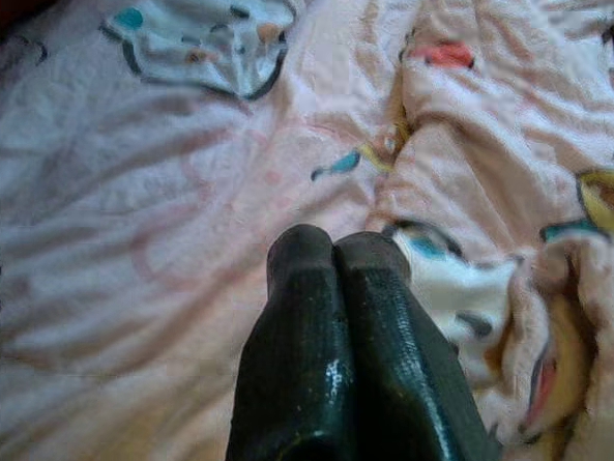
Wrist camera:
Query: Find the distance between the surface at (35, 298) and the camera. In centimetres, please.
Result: approximately 26.5 centimetres
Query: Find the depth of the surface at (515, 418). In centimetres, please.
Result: approximately 20.8 centimetres
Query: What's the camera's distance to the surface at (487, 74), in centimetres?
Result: approximately 41.4 centimetres
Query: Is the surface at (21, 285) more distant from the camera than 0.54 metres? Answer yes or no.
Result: no
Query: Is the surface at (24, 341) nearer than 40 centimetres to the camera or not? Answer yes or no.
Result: yes
